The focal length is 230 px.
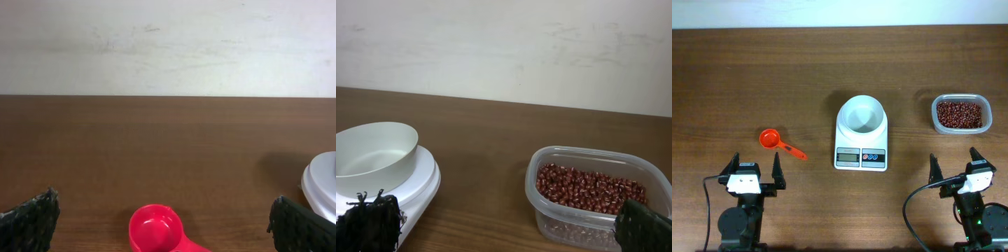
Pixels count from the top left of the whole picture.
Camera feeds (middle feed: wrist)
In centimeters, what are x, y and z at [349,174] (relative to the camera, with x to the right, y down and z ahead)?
(-20.6, 6.4, 30.9)

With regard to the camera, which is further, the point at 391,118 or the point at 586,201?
the point at 391,118

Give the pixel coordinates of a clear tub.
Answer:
(603,198)

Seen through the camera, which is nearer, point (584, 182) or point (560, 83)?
point (584, 182)

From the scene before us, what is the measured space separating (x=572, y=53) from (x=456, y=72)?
12.37 inches

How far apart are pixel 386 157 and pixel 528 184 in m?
0.222

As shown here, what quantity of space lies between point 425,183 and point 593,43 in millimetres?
472

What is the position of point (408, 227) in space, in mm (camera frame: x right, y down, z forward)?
(-110, 118, 265)

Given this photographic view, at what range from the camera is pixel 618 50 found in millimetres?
521

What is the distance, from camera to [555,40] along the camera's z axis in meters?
0.540

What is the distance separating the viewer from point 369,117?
1.797 feet

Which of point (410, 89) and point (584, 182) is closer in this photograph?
point (584, 182)

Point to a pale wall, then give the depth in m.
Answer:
(514, 48), 0.571 m

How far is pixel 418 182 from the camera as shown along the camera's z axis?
11.81 inches

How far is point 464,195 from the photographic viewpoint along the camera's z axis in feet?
1.094

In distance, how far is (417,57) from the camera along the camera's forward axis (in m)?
0.636

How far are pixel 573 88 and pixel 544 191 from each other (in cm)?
38.9

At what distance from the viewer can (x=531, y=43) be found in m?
0.556

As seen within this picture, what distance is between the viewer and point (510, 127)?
511mm
